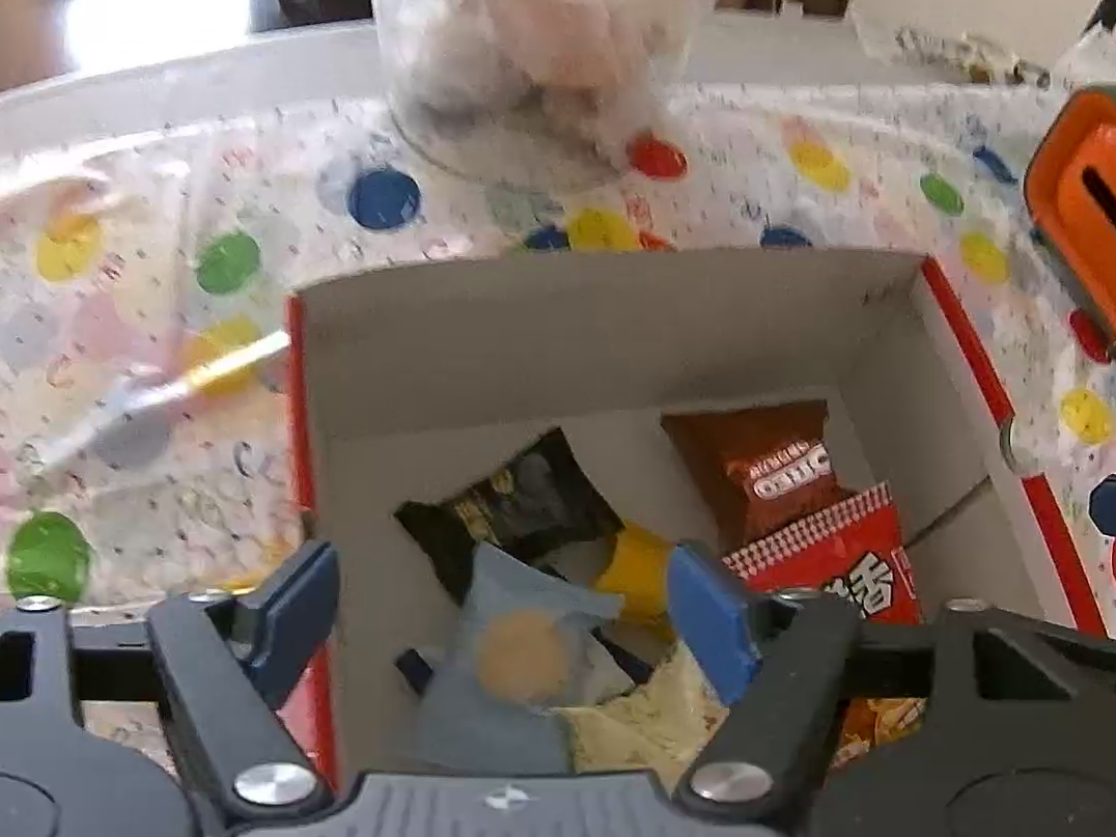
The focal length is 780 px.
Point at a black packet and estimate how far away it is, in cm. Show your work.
Pixel: (539, 504)
Edges: (429, 558), (587, 479)
Span in pixels = sqrt((587 - 429)^2 + (558 - 479)^2) = 177 px
True span ≈ 7.4 cm
Depth = focal length * true span / span in pixels = 780 * 7.4 / 177 = 32.6 cm
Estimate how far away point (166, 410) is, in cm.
35.3
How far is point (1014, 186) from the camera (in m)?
0.53
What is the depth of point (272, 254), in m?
0.41
